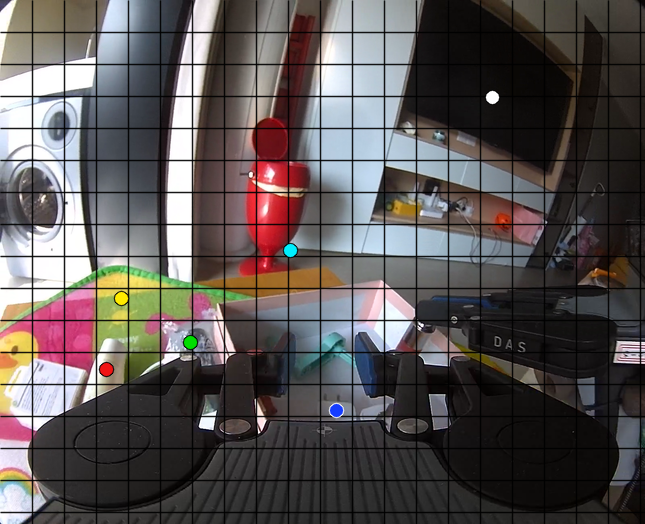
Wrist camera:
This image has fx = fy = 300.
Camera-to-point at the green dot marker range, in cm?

The z-distance from the camera to the point at the green dot marker is 26.7 centimeters.

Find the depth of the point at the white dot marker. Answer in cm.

Along the camera's viewing axis, the point at the white dot marker is 158.4 centimeters out.

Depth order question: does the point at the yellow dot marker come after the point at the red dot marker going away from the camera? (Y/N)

Y

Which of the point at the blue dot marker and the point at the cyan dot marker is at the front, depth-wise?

Out of the point at the blue dot marker and the point at the cyan dot marker, closest to the camera is the point at the blue dot marker.

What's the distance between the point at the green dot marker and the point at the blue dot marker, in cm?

The distance separating the point at the green dot marker and the point at the blue dot marker is roughly 15.3 centimeters.

